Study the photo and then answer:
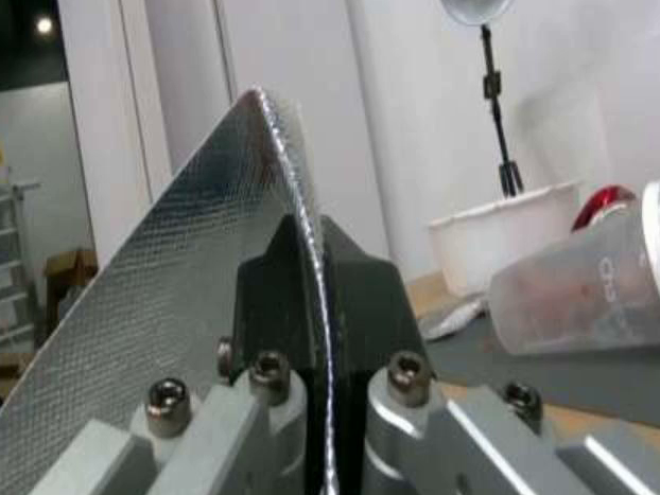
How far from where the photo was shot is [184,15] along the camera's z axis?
1.361 meters

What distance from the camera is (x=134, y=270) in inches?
6.31

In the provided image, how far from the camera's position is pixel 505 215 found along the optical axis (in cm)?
71.3

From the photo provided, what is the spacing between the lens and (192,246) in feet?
0.533

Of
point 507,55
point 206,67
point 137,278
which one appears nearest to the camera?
point 137,278

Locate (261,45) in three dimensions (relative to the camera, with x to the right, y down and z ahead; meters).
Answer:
(-0.189, -0.416, 1.392)

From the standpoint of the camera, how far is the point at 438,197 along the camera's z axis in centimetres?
136.8

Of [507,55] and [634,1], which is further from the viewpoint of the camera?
[507,55]

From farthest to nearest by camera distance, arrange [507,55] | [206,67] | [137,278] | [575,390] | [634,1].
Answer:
[206,67], [507,55], [634,1], [575,390], [137,278]

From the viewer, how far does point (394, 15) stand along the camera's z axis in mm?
1402

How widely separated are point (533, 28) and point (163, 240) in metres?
1.060

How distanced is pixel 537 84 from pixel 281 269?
3.525 ft

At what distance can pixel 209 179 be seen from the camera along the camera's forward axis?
161mm

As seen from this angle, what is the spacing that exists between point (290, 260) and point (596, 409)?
0.936 feet

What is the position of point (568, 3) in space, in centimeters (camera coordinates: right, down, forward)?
(43.1, -33.6, 99.2)

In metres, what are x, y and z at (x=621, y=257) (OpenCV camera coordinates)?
(0.193, 0.004, 0.372)

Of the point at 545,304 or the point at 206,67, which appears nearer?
the point at 545,304

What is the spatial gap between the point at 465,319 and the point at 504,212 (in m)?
0.155

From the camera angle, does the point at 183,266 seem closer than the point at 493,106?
Yes

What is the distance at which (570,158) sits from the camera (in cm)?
103.7

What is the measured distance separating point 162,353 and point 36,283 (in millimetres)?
4865

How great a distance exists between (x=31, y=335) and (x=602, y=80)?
3780mm

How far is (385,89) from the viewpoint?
1486mm
